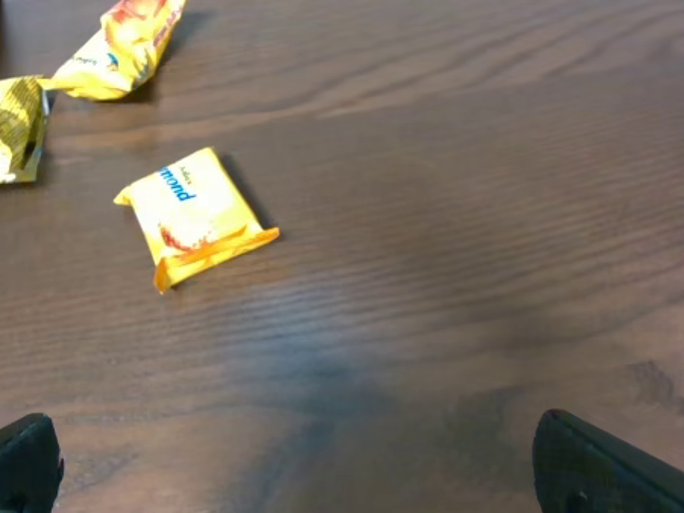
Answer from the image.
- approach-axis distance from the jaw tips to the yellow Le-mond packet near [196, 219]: 14.6 cm.
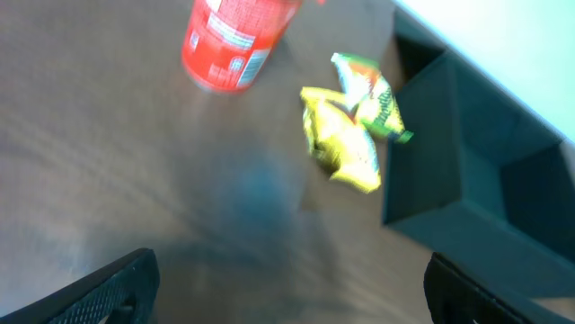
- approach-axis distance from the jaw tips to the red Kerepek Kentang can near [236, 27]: 13.9 cm.
